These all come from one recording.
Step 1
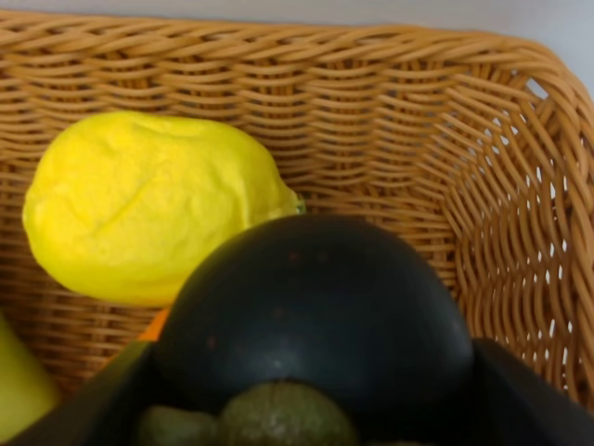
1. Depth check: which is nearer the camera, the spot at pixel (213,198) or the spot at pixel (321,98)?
spot at pixel (213,198)
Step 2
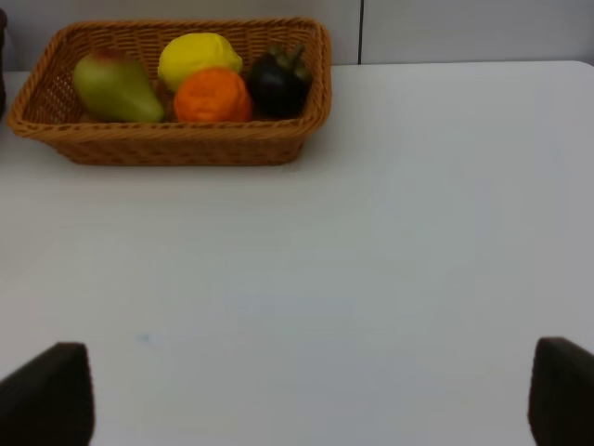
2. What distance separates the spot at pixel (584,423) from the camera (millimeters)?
100
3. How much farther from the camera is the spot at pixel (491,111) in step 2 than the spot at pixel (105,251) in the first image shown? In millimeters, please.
444
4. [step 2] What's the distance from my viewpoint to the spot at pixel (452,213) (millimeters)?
509
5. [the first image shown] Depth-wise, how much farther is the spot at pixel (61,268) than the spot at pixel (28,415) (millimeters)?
78
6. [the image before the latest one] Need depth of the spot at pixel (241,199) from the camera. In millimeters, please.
161
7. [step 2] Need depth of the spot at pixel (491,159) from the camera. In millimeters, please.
553
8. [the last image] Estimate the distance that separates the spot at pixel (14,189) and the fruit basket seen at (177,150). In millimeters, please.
171
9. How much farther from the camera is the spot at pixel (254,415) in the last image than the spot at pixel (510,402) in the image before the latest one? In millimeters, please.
293
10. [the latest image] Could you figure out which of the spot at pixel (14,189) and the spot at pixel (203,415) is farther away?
spot at pixel (14,189)
